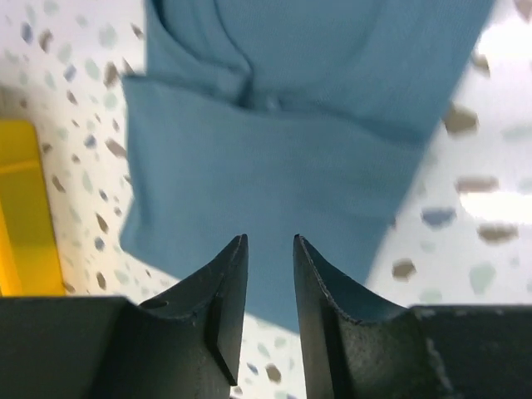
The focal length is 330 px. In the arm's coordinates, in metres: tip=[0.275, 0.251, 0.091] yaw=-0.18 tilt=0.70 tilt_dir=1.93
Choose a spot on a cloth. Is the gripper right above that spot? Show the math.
Cloth: pixel (283, 116)
Going straight down, the gripper lands at: (319, 199)
Offset right in the picture ≈ -0.023 m
Offset up in the picture ≈ 0.054 m
Picture right, in the arm's axes = (cos(yaw), sin(yaw)) = (cos(-0.18), sin(-0.18)) = (0.984, -0.179)
Picture up, in the arm's axes = (-sin(yaw), cos(yaw)) = (0.179, 0.984)
Move = offset right × picture right + offset up × picture up = -0.023 × (0.984, -0.179) + 0.054 × (0.179, 0.984) = (-0.013, 0.057) m
Target = tip + move = (0.275, 0.251) + (-0.013, 0.057) = (0.262, 0.308) m
Distance to move = √((-0.013)² + 0.057²) = 0.058 m
Lined up (within 0.02 m)? 0.058 ≥ 0.02, so no
